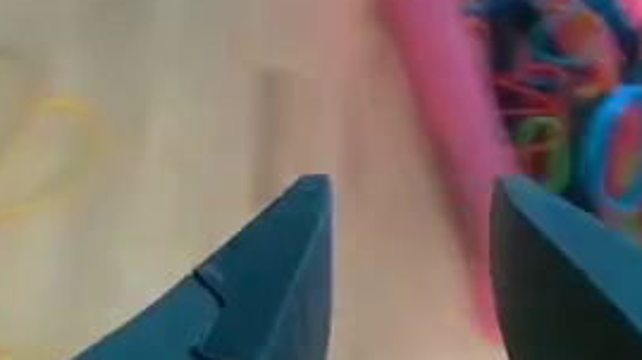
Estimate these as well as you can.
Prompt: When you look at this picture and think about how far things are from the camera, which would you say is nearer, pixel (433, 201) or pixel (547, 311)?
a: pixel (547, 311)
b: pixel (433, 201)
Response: a

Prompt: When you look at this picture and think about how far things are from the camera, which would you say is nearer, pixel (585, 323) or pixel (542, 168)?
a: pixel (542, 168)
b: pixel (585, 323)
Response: b

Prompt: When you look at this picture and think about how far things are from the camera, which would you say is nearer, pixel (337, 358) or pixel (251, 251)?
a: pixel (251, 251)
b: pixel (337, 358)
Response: a

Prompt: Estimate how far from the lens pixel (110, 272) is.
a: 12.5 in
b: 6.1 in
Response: a

